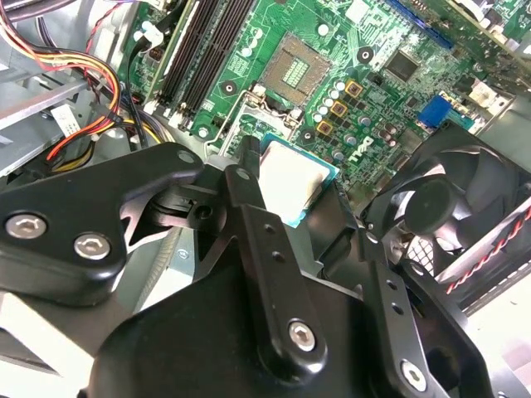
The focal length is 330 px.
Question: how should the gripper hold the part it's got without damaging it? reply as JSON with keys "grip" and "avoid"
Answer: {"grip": "lightly by the edges", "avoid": "touching the contacts on the underside"}

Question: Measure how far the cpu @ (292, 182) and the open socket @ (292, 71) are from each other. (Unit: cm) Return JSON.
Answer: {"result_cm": 13.1}

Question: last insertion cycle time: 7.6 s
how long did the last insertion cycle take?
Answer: 7.6 s

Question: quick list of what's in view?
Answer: A black gripper holding a CPU, a motherboard with an open socket, memory slots, a fan and some bundled cables.

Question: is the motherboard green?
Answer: yes, it's green

